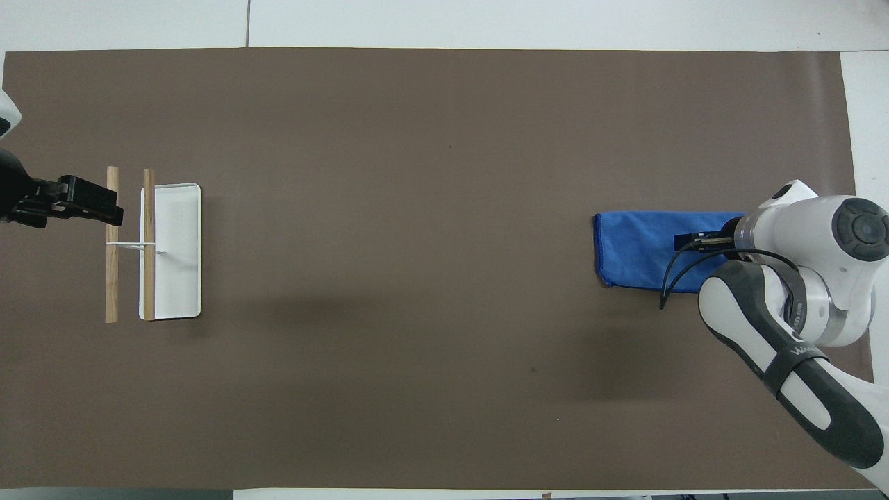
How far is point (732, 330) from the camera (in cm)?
55.1
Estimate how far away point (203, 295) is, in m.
0.839
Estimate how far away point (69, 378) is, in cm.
83.5
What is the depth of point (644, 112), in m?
0.885
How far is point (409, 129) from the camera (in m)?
0.883
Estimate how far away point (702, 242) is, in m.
0.730
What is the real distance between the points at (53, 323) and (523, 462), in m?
0.861
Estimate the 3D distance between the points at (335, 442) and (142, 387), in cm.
35.2
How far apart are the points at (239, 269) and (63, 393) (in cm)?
36.7
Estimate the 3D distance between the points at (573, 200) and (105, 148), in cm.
86.9
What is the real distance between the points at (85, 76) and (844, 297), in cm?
124.5
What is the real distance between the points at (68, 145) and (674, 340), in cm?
116.0
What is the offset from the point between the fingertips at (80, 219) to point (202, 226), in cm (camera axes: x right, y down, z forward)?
-1.4, -0.7, 30.3
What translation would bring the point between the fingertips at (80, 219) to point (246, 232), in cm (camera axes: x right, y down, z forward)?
6.4, 0.3, 30.5
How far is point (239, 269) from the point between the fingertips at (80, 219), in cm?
31.2
